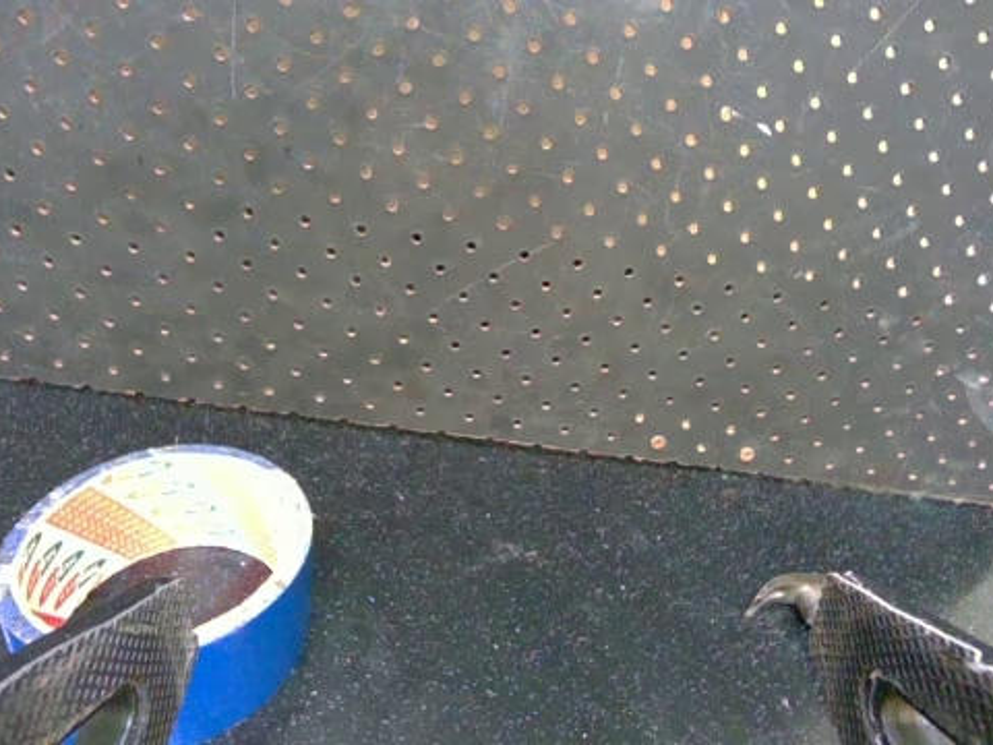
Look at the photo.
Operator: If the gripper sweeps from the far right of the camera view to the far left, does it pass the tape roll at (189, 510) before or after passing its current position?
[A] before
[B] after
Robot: B
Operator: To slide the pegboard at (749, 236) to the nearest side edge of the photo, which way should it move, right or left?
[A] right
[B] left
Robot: A
